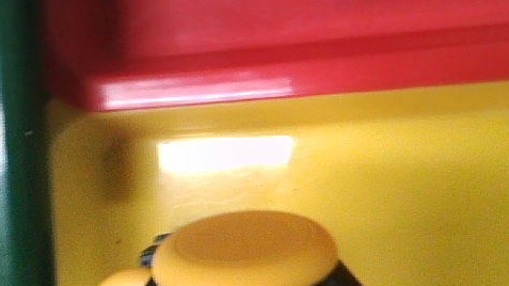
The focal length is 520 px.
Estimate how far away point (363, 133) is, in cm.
22.1
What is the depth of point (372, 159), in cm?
22.3
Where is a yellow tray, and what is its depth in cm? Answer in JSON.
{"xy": [448, 192], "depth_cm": 21.9}
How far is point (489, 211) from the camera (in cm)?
21.7
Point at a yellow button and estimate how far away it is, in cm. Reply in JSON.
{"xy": [244, 257], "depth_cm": 9.7}
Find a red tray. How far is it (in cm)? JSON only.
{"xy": [484, 1], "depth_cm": 20.9}
